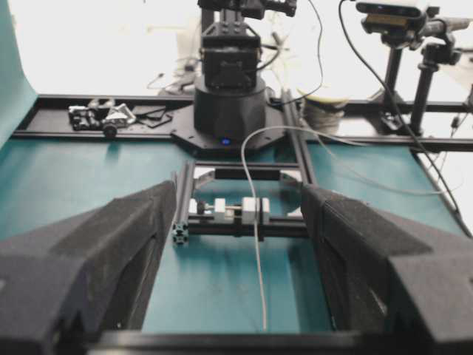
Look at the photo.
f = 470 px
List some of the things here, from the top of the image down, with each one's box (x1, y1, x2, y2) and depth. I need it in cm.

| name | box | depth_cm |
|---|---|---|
| black camera mount | [362, 7, 470, 135] | 71.4 |
| black aluminum frame | [173, 161, 308, 245] | 55.1 |
| silver metal bracket | [194, 166, 215, 189] | 64.5 |
| silver metal bracket | [280, 169, 302, 185] | 64.9 |

